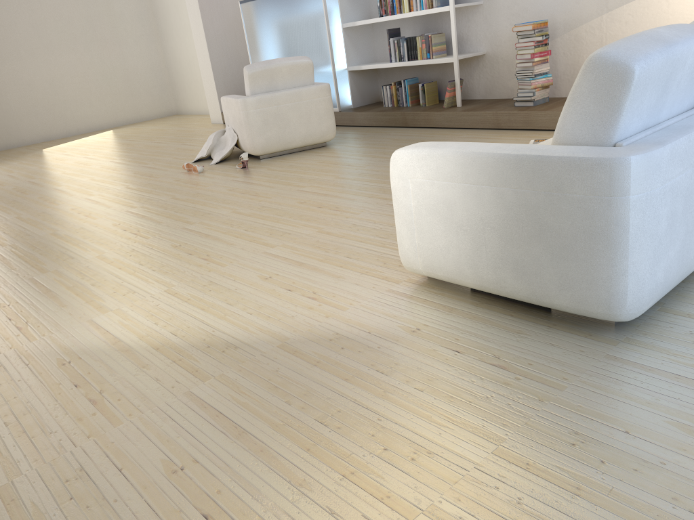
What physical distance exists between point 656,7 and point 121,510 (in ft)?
16.9

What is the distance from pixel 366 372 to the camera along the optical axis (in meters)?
1.85

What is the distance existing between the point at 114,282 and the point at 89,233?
112 centimetres

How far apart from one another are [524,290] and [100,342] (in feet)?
5.21

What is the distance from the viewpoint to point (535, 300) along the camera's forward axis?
1.96 metres

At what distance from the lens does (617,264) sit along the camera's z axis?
5.61ft

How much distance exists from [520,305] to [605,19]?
396cm

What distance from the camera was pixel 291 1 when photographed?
690cm

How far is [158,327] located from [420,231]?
109 cm

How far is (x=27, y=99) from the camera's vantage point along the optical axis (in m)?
9.83

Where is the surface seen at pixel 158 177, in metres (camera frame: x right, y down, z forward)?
(-1.71, -0.75, 5.47)

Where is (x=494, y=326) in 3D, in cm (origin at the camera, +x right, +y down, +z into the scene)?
(49, 22, 200)

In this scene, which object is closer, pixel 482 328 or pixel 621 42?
pixel 621 42

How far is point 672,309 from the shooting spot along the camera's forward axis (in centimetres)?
195

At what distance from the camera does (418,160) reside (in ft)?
6.94

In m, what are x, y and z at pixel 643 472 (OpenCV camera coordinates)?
(0.64, 0.46, 1.30)

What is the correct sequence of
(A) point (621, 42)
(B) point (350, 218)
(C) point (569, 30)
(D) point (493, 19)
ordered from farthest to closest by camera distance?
(D) point (493, 19) > (C) point (569, 30) > (B) point (350, 218) > (A) point (621, 42)

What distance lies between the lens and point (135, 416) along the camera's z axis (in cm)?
180

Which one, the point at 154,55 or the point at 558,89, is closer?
the point at 558,89

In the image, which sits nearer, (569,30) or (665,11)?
(665,11)

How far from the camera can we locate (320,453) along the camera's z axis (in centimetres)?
152

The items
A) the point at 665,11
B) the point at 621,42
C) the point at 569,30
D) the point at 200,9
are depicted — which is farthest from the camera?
the point at 200,9

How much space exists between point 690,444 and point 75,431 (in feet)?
5.34
